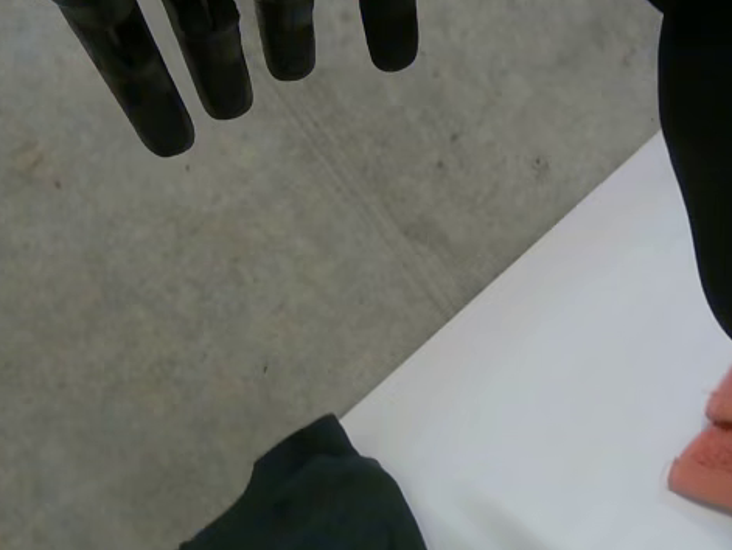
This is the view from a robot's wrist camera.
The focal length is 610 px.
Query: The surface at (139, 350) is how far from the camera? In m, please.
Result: 0.638 m
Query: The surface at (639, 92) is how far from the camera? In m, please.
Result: 0.813 m
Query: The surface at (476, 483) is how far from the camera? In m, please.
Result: 0.401 m
